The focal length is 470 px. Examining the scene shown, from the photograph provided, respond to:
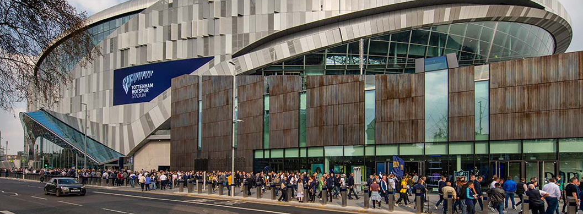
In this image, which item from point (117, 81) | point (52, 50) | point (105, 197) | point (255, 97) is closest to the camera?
point (52, 50)

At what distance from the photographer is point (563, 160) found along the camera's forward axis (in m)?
25.4

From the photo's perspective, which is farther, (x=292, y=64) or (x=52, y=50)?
(x=292, y=64)

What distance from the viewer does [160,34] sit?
2504 inches

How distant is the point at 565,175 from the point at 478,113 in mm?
5764

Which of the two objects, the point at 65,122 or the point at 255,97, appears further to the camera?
the point at 65,122

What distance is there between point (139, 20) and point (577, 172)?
5808cm

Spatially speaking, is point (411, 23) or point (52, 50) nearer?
point (52, 50)

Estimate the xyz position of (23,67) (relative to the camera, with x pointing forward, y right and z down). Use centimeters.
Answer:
(1150, -649, -96)

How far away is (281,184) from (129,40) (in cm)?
4849

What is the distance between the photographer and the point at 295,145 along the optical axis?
127 feet

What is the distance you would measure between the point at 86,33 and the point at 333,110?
24.9 metres

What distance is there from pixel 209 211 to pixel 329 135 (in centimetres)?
1618

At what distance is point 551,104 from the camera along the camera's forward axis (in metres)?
25.8

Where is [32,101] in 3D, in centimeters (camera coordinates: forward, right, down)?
(1286, -701, -15)

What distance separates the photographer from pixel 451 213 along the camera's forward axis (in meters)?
19.6

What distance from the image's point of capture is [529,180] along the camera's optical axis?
26864 mm

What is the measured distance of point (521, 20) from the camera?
44701 mm

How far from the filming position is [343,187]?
79.7 feet

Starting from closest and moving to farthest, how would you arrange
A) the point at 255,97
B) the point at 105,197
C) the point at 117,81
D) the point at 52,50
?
the point at 52,50
the point at 105,197
the point at 255,97
the point at 117,81

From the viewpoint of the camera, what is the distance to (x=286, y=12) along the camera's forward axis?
52.2m

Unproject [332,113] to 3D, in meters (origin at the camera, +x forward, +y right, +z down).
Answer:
(35.81, 3.13, 0.50)

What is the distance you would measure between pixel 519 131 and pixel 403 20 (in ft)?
64.2
